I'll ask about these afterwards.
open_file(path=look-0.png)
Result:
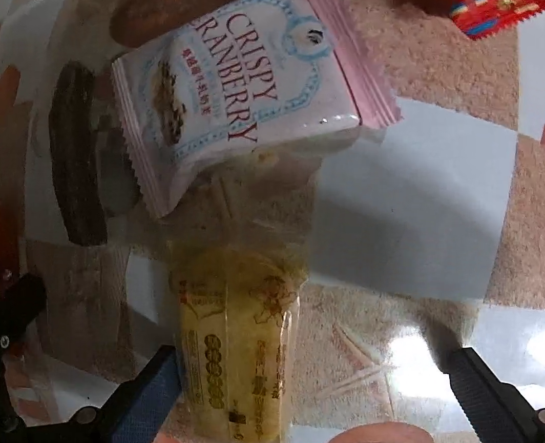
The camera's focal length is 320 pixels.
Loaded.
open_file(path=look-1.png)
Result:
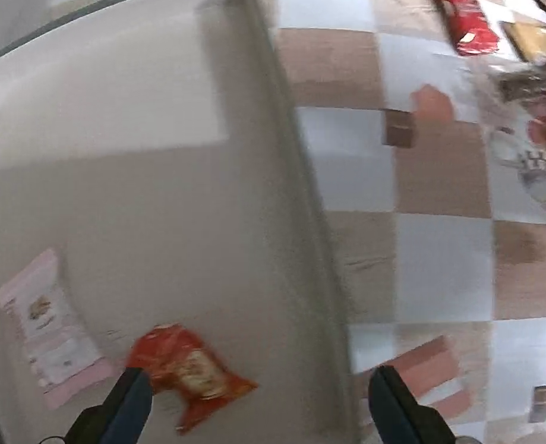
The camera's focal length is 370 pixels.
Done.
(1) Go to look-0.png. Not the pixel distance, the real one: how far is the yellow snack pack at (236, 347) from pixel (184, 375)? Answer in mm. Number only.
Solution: 28
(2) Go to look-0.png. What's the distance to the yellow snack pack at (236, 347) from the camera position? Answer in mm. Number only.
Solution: 97
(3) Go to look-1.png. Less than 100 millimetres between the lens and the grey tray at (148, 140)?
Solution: no
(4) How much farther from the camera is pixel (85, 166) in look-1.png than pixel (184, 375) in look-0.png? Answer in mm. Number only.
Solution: 139
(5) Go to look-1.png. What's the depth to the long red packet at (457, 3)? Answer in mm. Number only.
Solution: 262
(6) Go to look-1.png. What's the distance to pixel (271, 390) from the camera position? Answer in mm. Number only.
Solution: 218
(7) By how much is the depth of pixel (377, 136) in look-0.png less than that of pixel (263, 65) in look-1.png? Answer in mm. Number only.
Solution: 154
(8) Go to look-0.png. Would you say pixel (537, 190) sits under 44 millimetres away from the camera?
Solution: no
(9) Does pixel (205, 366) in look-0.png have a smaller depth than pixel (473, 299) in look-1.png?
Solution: yes
